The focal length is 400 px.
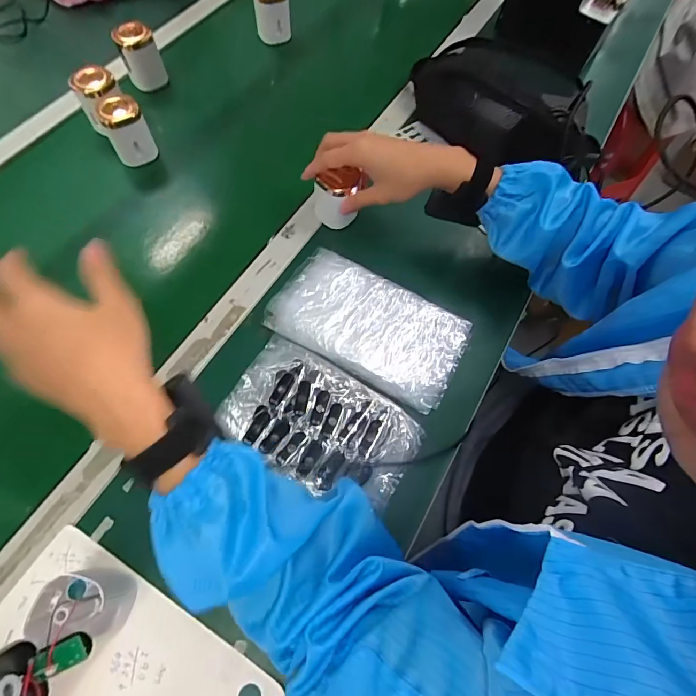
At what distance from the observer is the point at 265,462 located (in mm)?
417

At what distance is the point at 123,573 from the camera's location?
38.2 centimetres

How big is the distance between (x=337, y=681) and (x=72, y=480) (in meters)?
0.327

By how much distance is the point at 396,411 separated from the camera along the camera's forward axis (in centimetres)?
44.3

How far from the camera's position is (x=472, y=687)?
19.6 centimetres

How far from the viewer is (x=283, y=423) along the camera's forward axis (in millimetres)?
436

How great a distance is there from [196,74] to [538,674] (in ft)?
3.363

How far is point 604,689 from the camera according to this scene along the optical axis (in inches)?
6.07

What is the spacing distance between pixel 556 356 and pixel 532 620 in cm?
29.5

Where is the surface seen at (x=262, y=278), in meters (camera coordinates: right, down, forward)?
(-0.113, -0.091, 0.528)

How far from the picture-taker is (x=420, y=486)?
1.522ft

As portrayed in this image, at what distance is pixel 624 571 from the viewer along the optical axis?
0.189 meters

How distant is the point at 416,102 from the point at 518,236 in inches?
13.96

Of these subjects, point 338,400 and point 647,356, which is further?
point 338,400

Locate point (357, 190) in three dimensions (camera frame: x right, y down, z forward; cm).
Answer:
(1.2, -19.9, 50.4)

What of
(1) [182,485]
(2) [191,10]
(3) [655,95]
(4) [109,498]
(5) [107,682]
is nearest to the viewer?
(1) [182,485]

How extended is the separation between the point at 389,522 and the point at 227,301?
0.330 meters

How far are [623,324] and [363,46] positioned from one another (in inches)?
36.77

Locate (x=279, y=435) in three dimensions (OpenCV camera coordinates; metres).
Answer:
(-0.074, 0.095, 0.430)

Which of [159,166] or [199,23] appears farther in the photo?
[199,23]

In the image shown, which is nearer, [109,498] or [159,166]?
[109,498]

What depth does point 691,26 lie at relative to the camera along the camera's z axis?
948 millimetres

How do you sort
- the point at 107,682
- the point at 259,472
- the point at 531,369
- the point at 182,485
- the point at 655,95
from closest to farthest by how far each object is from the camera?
the point at 182,485 < the point at 259,472 < the point at 107,682 < the point at 531,369 < the point at 655,95
